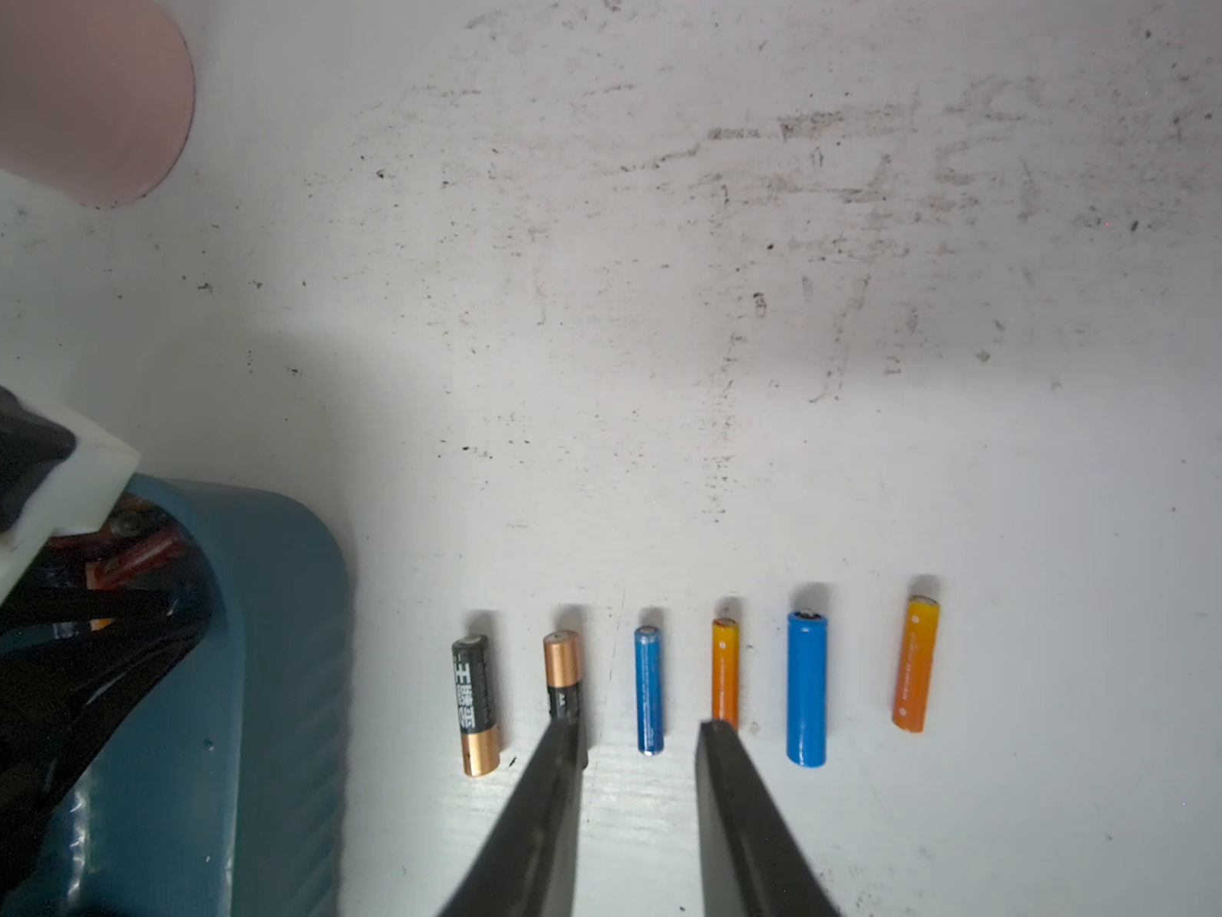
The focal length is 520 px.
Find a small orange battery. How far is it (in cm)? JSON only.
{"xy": [922, 616], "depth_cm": 18.1}
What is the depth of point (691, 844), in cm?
20.2
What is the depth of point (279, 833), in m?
0.177
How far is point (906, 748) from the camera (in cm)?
19.0
